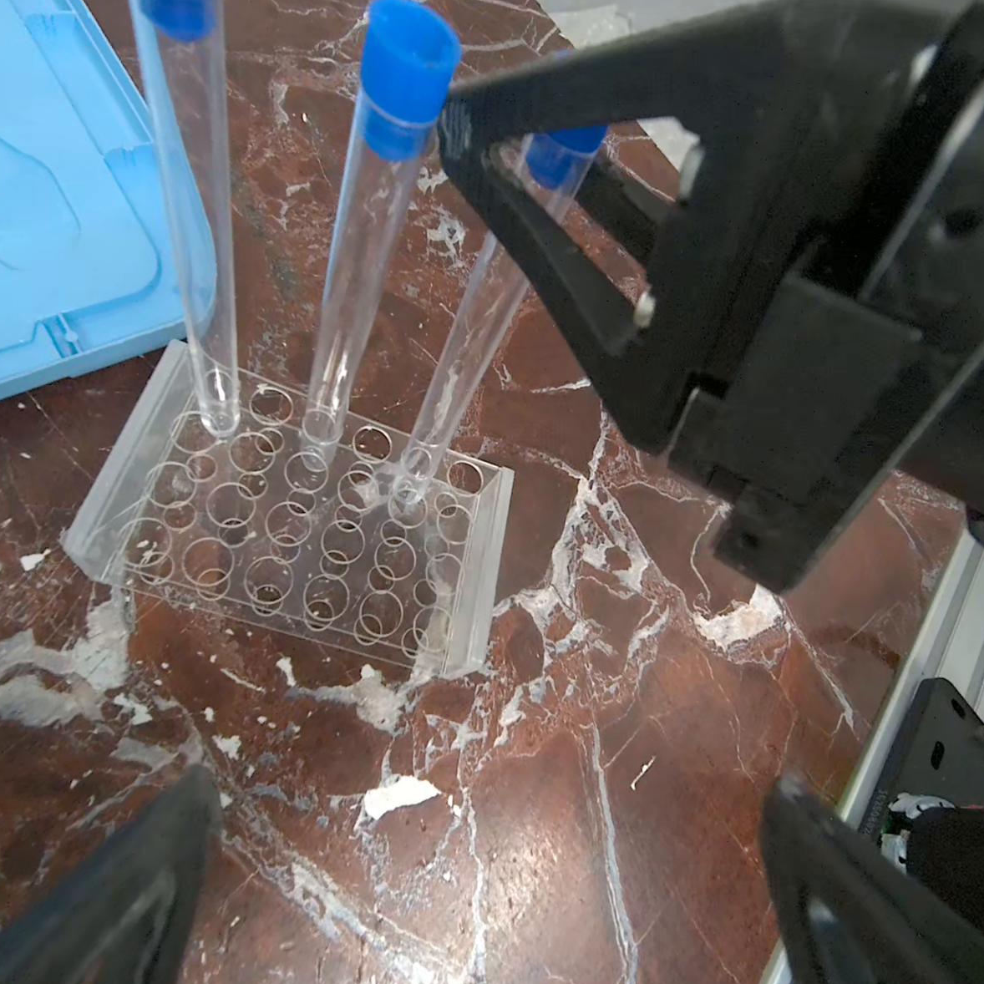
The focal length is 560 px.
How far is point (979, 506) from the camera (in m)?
0.089
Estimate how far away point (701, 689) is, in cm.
26.6
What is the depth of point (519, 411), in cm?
28.6
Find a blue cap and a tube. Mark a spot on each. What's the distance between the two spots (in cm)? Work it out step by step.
Blue cap: pixel (411, 46), depth ≈ 9.4 cm
Tube: pixel (188, 73), depth ≈ 10.4 cm
Difference in the image plane ≈ 4.3 cm
Depth difference = 10.4 - 9.4 = 1.0 cm
Total distance = √(difference in the image plane² + depth difference²) = √(4.3² + 1.0²) = 4.4 cm
